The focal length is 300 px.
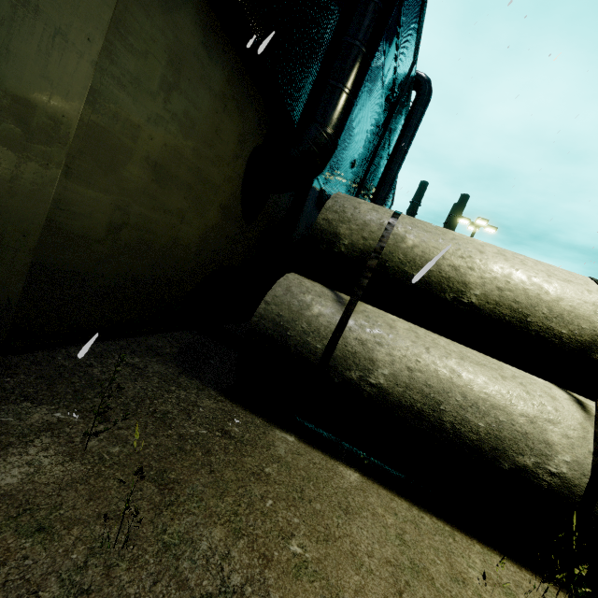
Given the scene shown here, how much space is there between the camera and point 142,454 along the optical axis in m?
2.68

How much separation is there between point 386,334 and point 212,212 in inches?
160

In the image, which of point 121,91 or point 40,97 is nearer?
point 40,97

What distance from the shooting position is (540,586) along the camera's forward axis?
315 cm

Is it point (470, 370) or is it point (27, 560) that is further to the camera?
point (470, 370)

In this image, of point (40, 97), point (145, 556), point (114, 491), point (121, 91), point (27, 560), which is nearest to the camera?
point (27, 560)

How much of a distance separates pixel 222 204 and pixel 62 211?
10.1ft

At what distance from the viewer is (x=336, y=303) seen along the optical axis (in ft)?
14.4

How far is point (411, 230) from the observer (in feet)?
15.9

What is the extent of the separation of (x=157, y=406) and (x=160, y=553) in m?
1.67

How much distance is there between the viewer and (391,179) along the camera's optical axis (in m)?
18.6

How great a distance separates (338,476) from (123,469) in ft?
7.55

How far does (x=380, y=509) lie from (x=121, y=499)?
8.49 feet

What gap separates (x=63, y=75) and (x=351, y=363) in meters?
4.19

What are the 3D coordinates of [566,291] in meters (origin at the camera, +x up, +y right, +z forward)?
(0.11, 3.79, 4.24)

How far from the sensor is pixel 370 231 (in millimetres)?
4840

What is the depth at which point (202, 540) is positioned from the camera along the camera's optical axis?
2156 mm

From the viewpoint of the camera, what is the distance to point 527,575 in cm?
324

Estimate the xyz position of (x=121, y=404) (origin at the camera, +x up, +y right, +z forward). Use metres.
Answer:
(-1.13, -1.90, 3.21)

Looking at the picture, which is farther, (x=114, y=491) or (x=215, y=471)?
(x=215, y=471)

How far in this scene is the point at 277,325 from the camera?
13.5 feet

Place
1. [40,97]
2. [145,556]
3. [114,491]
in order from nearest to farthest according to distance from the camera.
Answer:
[145,556] < [114,491] < [40,97]

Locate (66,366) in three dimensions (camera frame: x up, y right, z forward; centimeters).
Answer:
(-78, -267, 344)
